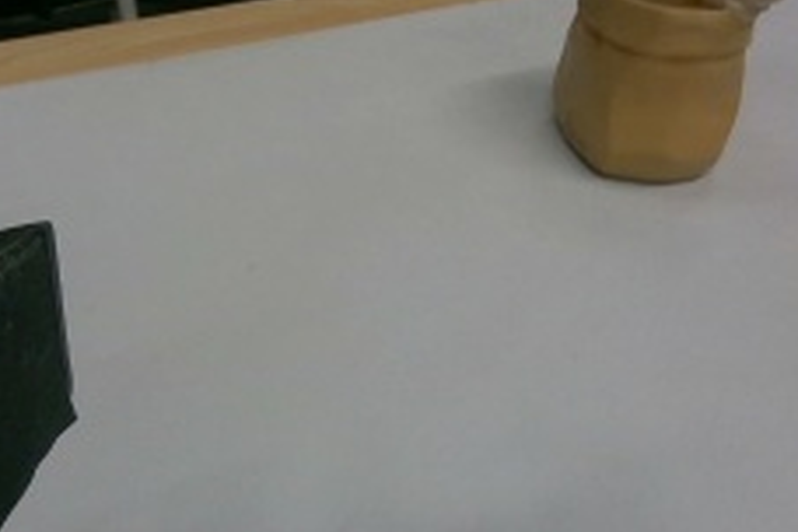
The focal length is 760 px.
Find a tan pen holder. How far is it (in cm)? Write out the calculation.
Position in the image: (649, 85)
Edges: (564, 43), (740, 87)
Size in pixels = √((740 − 564)² + (87 − 43)²) = 181 px
Actual size ≈ 7.4 cm
Distance from the camera = focal length × actual size / size in pixels = 760 × 7.4 / 181 = 31.1 cm
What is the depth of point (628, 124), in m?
0.317
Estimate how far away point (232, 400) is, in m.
0.242
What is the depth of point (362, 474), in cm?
22.2
